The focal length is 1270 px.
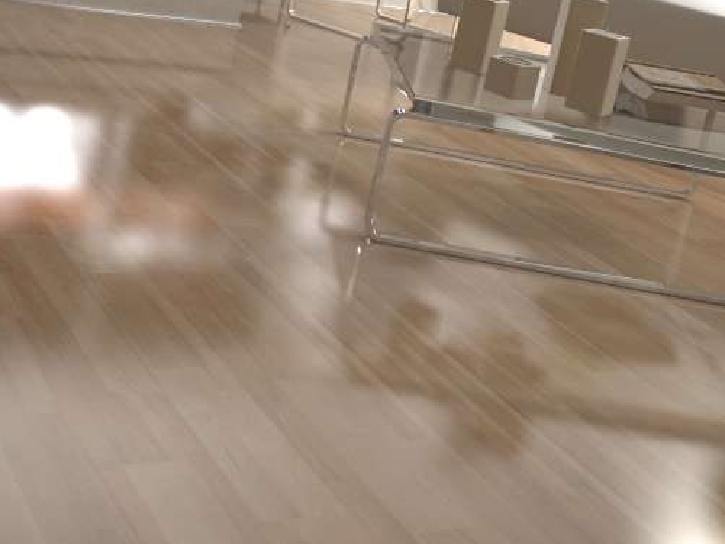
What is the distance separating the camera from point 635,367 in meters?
1.82

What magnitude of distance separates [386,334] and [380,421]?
26 cm

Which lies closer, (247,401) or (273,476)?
(273,476)

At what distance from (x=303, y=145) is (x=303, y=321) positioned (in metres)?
0.91

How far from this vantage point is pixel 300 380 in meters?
1.55

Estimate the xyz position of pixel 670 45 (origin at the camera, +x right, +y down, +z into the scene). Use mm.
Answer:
(774, -562, 3170)

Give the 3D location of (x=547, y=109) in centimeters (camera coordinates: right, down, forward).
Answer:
(31, -27, 213)

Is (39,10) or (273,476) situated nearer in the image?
(273,476)

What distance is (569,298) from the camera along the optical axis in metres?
2.04

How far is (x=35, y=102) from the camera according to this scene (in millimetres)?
2442

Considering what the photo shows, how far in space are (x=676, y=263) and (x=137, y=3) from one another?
1.85 m

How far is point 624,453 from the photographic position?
1561 millimetres

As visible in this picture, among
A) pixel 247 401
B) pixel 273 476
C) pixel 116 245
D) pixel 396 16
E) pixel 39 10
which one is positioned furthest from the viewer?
pixel 396 16

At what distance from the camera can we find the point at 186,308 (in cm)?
167

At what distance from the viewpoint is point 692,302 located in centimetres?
215

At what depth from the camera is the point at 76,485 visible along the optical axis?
123cm

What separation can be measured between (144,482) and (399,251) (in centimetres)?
88

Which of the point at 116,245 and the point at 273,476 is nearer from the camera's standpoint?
the point at 273,476

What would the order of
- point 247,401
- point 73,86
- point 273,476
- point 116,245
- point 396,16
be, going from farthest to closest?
point 396,16, point 73,86, point 116,245, point 247,401, point 273,476

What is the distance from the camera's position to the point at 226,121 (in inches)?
103

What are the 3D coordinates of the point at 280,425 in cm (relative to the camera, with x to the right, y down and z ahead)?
(-9, 16, 143)

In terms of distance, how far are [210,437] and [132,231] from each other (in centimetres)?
59

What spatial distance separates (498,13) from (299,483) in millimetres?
1218
